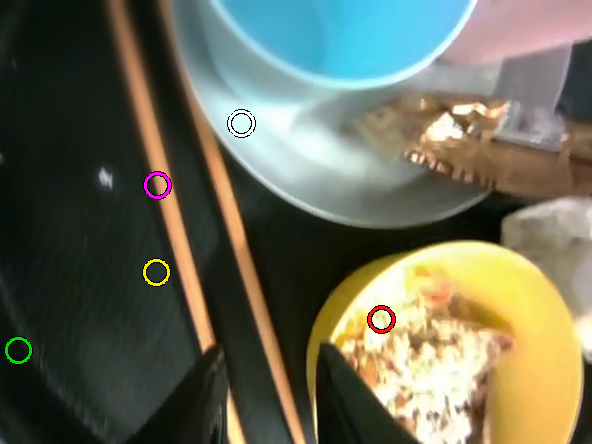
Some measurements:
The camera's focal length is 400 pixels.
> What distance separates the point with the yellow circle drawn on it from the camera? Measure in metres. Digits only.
0.173
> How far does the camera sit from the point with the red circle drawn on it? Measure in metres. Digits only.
0.184
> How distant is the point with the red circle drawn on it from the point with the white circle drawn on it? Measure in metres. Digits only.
0.108
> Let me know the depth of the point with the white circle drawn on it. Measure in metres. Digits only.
0.171
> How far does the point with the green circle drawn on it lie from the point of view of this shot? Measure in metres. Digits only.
0.154
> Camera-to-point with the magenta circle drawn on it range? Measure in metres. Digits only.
0.171
